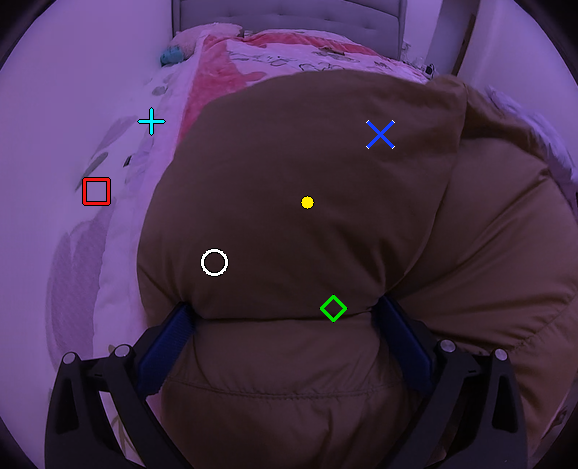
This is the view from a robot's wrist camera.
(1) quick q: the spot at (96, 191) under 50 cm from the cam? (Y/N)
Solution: Y.
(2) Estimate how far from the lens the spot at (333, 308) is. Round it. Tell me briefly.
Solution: Estimated at 10 cm.
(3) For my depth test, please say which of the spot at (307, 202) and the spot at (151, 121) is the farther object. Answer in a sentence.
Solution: The spot at (151, 121) is the more distant one.
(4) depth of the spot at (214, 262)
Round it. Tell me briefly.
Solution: 9 cm.
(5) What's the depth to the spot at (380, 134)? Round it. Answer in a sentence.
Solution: It's roughly 8 cm from the lens.
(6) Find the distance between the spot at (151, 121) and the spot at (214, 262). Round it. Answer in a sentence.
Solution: My estimate is 41 cm.
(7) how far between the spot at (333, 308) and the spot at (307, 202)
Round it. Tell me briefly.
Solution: About 5 cm apart.
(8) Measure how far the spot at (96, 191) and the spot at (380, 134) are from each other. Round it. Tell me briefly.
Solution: About 41 cm, straight-line.
